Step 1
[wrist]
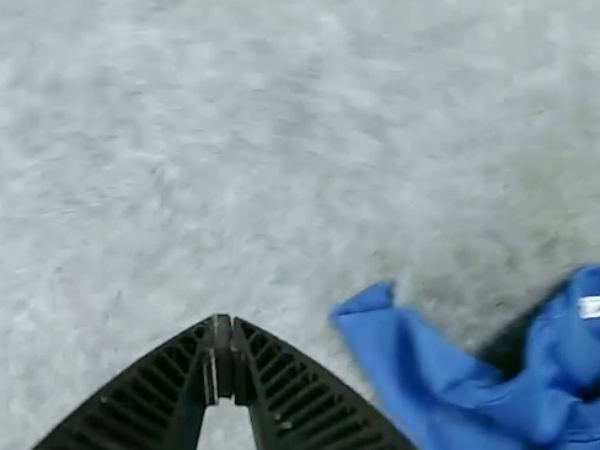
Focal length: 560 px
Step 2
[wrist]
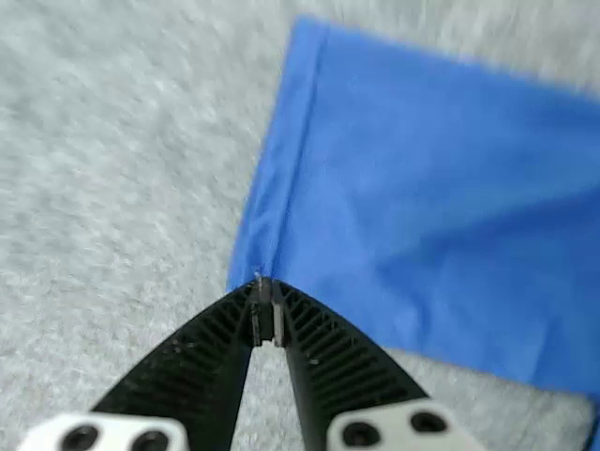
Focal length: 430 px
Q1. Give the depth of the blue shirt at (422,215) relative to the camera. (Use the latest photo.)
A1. 0.22 m

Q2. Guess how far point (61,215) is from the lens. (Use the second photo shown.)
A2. 0.24 m

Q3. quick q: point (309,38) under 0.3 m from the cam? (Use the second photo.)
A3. yes

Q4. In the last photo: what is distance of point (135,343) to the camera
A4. 0.24 m

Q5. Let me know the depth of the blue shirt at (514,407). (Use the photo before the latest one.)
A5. 0.24 m

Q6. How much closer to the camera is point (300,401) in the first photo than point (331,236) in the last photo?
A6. 0.13 m

